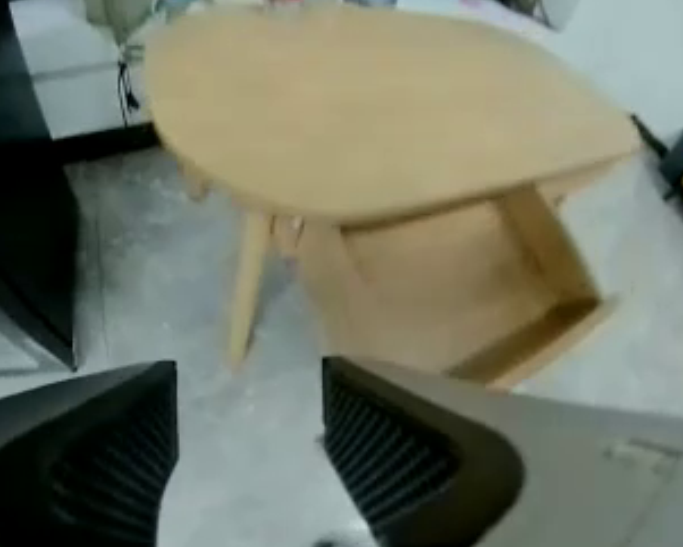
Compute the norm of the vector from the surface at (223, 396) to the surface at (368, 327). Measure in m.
0.396 metres
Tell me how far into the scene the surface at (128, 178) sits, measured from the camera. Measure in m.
0.735 metres
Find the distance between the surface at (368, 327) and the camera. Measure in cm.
31.8 centimetres
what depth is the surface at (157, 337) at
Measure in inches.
23.4 inches
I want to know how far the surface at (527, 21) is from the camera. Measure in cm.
119.8 centimetres
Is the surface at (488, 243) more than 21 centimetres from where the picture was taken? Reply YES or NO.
YES
